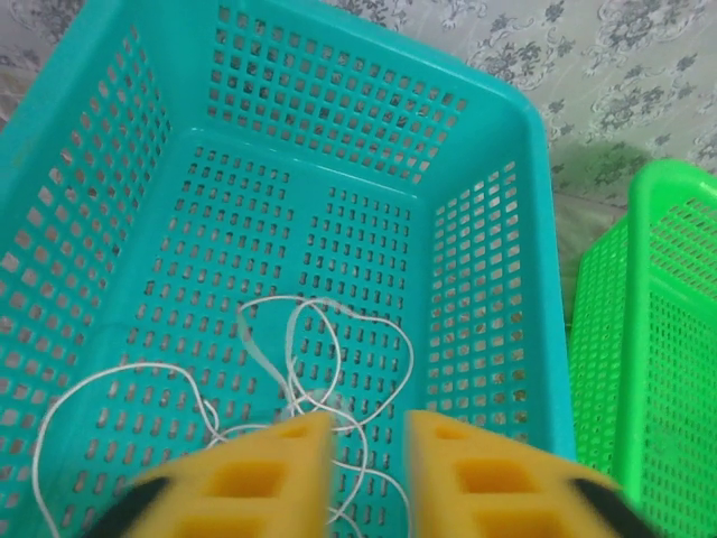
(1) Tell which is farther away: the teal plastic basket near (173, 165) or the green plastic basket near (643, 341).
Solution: The teal plastic basket
